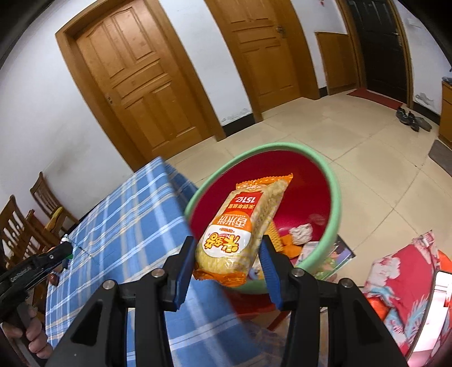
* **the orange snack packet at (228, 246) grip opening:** 3.7 centimeters.
